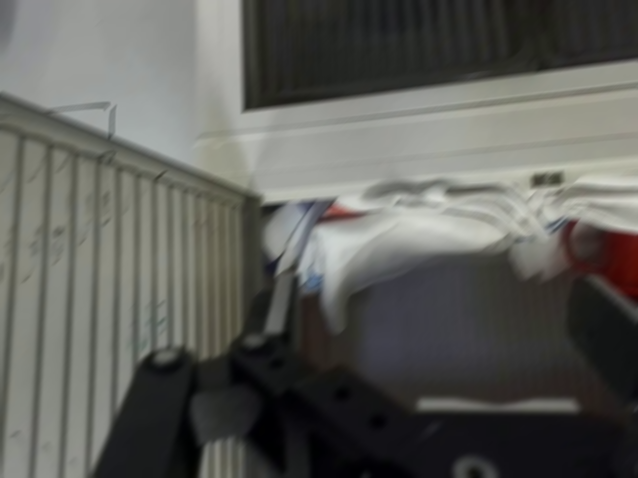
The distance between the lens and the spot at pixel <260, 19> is 0.346m.
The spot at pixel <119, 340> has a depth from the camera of 0.230m.
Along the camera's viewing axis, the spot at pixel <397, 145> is 0.314m out.
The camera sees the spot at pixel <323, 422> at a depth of 0.087m.
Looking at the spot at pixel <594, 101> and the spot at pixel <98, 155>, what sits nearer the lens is the spot at pixel <98, 155>.
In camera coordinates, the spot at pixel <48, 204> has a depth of 0.199m.
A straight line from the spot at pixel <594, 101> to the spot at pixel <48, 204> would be 0.299m long.
